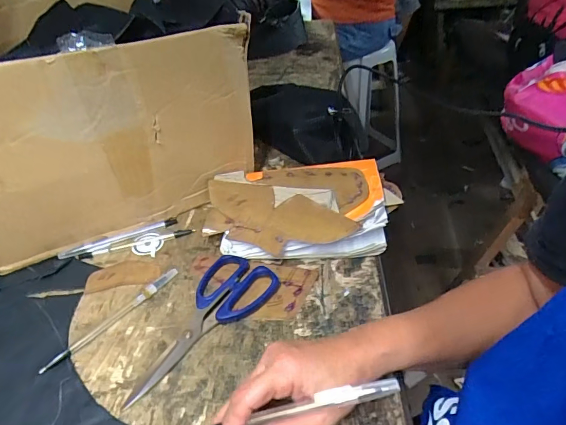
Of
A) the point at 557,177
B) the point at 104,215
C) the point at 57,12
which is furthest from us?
the point at 557,177

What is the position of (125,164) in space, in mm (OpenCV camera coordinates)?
(-179, -54, 453)

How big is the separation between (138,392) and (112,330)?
0.08m

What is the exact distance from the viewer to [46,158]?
40.6cm

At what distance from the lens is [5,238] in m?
0.44

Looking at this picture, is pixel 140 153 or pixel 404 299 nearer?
pixel 140 153

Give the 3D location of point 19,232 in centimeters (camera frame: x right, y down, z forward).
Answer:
(-29.3, 2.2, 44.5)

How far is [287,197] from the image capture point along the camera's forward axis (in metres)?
0.49

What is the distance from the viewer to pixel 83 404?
13.79 inches

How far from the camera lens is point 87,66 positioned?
1.248ft

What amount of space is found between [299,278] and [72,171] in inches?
10.73

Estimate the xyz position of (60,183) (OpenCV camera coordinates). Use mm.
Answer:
(-240, -31, 430)

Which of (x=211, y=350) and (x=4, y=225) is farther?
(x=4, y=225)

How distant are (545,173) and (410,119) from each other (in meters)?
0.99

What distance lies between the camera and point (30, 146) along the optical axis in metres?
0.39

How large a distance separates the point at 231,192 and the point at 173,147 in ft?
0.29

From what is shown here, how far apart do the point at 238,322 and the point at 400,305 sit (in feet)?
3.79

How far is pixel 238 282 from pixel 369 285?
145 millimetres

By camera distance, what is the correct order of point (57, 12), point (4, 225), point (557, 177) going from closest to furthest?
point (4, 225) → point (57, 12) → point (557, 177)

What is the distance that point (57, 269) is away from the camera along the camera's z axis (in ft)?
1.57

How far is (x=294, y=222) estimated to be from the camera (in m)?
0.46

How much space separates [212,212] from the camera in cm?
49.2

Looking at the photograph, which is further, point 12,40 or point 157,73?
point 12,40
